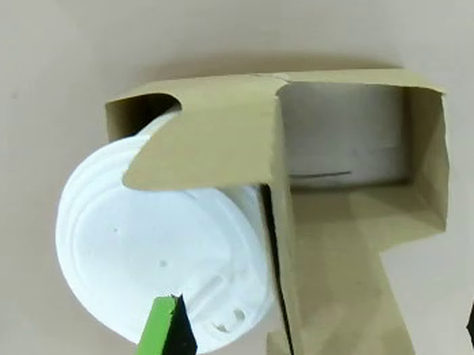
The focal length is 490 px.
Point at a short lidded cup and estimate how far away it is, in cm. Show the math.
Position in the image: (140, 249)
Endpoints: (85, 159), (247, 332)
Apparent span = sqrt((247 - 85)**2 + (332 - 159)**2) = 237 px
Actual span ~ 8.9 cm
Depth = focal length * actual span / apparent span = 490 * 8.9 / 237 = 18.4 cm
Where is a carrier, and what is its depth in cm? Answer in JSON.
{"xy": [425, 163], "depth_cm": 30.7}
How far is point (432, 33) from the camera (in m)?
0.320
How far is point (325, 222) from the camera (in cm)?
29.7
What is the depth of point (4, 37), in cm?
30.4
